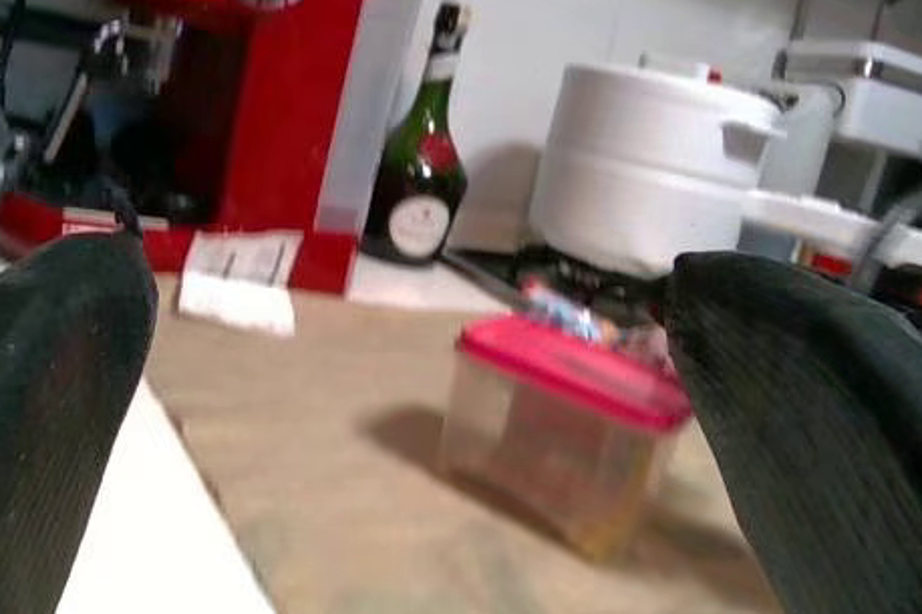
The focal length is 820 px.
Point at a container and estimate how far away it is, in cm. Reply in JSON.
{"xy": [568, 403], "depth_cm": 31.0}
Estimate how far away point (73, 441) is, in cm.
7.5
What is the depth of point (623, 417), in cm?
29.8
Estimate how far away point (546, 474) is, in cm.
31.8
